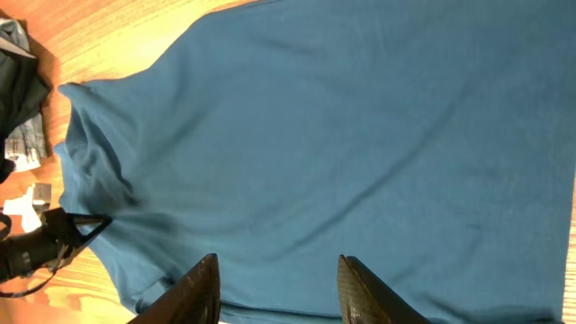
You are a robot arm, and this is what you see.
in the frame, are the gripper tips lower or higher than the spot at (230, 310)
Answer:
higher
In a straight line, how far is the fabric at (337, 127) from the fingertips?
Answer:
27.4 cm
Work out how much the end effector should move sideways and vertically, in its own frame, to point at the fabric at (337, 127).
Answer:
right 6.0 cm, down 3.7 cm
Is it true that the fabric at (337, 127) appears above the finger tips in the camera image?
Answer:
yes
